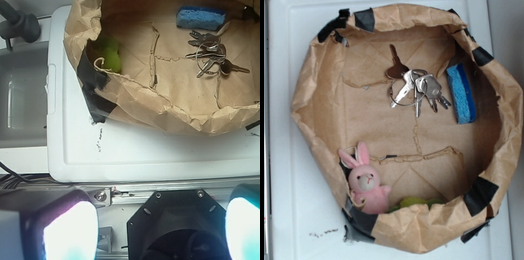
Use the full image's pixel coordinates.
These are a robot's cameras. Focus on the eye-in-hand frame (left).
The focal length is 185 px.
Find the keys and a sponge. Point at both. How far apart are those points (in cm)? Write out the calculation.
Keys: at (209, 52), depth ≈ 28.6 cm
Sponge: at (201, 16), depth ≈ 26.7 cm
Gap in the image plane ≈ 5.0 cm
Depth gap = 28.6 - 26.7 = 1.9 cm
Distance = √(gap in the image plane² + depth gap²) = √(5.0² + 1.9²) = 5.3 cm
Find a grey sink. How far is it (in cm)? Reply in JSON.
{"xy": [13, 94], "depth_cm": 30.6}
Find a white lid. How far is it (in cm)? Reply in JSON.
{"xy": [175, 150], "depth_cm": 27.8}
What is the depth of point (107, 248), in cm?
26.9
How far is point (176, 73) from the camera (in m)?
0.289
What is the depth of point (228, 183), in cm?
27.2
